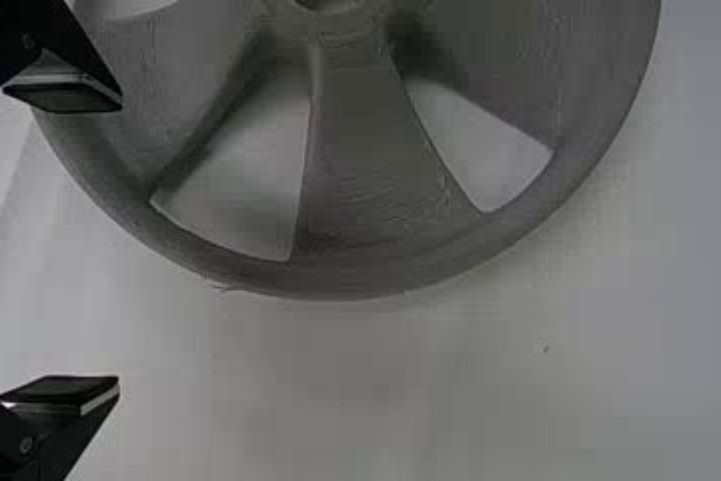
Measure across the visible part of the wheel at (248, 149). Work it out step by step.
Real size ≈ 23.9 cm
Edges: (55, 149), (605, 149)
Size in pixels = 605 - 55 = 550 px
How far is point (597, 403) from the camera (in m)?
0.219
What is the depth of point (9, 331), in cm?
23.4
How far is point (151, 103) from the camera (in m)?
0.214
